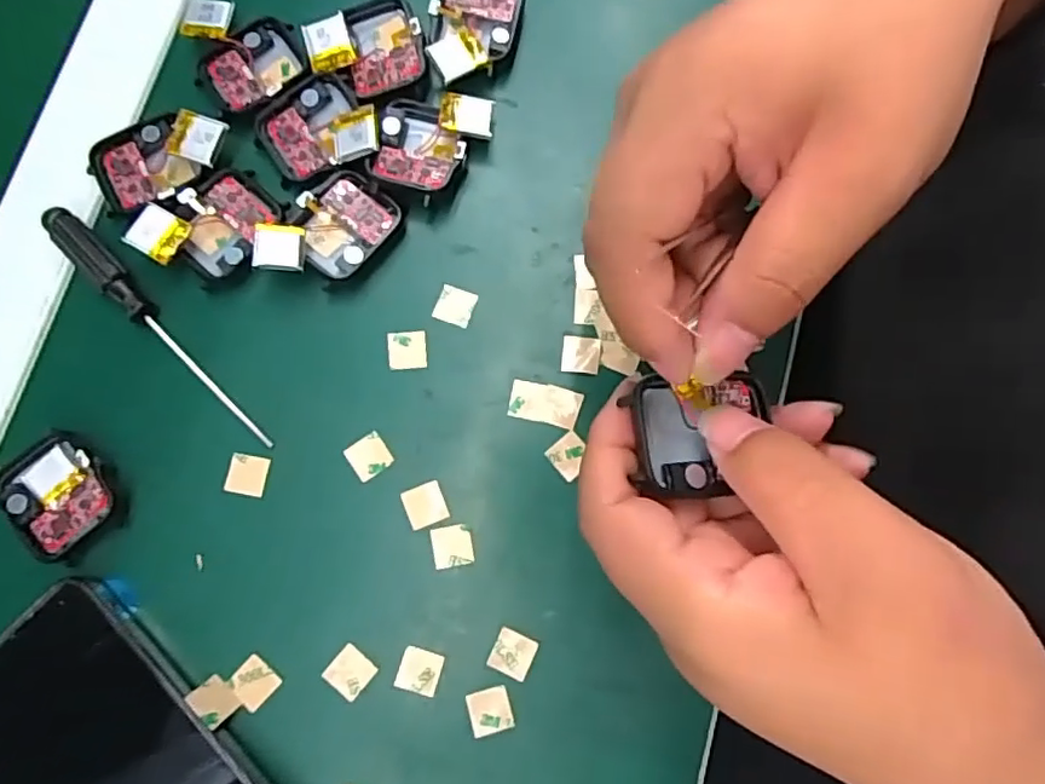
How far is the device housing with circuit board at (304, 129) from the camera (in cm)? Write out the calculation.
Opposite edges: (269, 157), (354, 98)
Real size across the line of sight: about 4.4 cm
Apparent size = sqrt((354 - 269)^2 + (157 - 98)^2) = 103 px
Focal length: about 700 px
Depth = focal length * real size / apparent size = 700 * 4.4 / 103 = 29.9 cm
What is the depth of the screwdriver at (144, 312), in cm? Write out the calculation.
Opposite edges: (43, 212), (272, 441)
Real size across the line of sight: about 13.1 cm
Apparent size = sqrt((272 - 43)^2 + (441 - 212)^2) = 324 px
Depth = focal length * real size / apparent size = 700 * 13.1 / 324 = 28.3 cm
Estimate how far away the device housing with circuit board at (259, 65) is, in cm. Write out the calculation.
Opposite edges: (211, 93), (292, 29)
Real size across the line of sight: about 4.4 cm
Apparent size = sqrt((292 - 211)^2 + (93 - 29)^2) = 103 px
Depth = focal length * real size / apparent size = 700 * 4.4 / 103 = 29.9 cm
